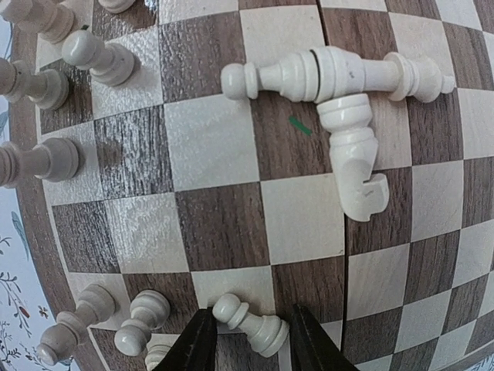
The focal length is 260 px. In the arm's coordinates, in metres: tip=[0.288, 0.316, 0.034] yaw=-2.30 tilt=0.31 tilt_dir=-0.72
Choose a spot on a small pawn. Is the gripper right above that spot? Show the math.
Small pawn: at (266, 331)
Going straight down, the gripper lands at: (251, 318)
Error right in the image: about 0.005 m
Error up in the image: about -0.005 m
Image right, in the arm's axes = (cos(yaw), sin(yaw)) = (cos(-2.30), sin(-2.30)) = (-0.666, -0.746)
Image up, in the arm's axes = (-sin(yaw), cos(yaw)) = (0.746, -0.666)
Move = error right * image right + error up * image up = 0.005 * (-0.666, -0.746) + (-0.005) * (0.746, -0.666) = (-0.007, 0.000) m
New position = tip + move = (0.288, 0.316) + (-0.007, 0.000) = (0.281, 0.316) m
Length of the move = sqrt((-0.007)^2 + 0.000^2) = 0.007 m
Lined up (within 0.02 m)? 0.007 < 0.02, so yes
